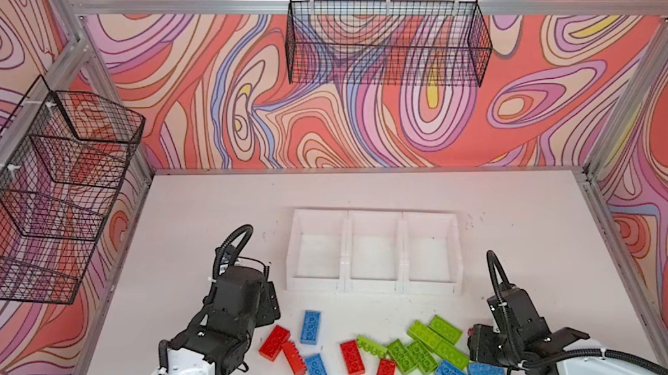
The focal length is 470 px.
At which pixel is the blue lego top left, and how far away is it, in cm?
(311, 322), 94.3 cm
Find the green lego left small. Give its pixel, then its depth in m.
(379, 351), 0.896 m
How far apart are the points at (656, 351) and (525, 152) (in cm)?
56.5
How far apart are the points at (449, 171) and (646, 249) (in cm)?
49.6
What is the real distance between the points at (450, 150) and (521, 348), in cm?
65.9
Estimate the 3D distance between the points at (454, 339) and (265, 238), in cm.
48.2
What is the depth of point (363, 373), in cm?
88.3
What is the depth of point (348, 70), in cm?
107.5
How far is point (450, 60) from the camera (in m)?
1.048
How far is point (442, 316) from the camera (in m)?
0.968
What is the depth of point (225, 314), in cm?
65.3
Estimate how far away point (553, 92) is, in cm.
111.6
